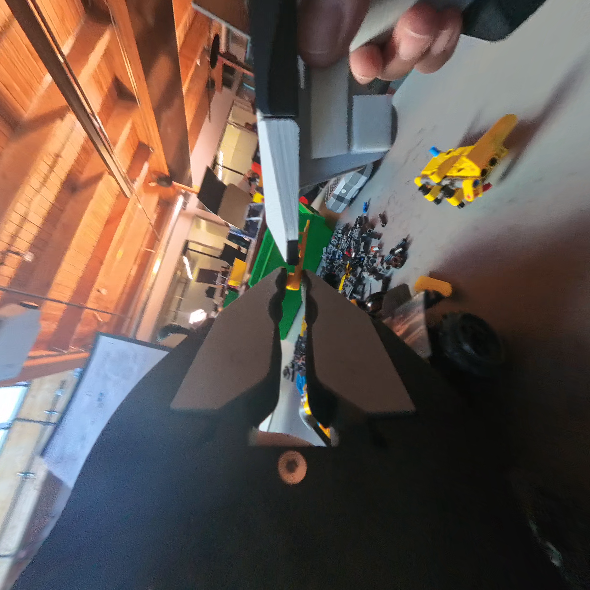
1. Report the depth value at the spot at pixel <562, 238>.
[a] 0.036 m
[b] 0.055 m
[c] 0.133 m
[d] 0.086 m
[c]
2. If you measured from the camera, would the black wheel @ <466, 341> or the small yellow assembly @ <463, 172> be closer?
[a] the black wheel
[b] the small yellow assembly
[a]
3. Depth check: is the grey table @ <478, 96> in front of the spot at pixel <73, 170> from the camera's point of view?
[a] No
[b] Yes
[b]
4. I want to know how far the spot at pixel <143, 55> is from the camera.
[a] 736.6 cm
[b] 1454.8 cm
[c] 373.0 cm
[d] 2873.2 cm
[c]
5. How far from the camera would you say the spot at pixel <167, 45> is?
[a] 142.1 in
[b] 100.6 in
[a]
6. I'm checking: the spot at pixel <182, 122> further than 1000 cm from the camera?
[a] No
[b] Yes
[a]
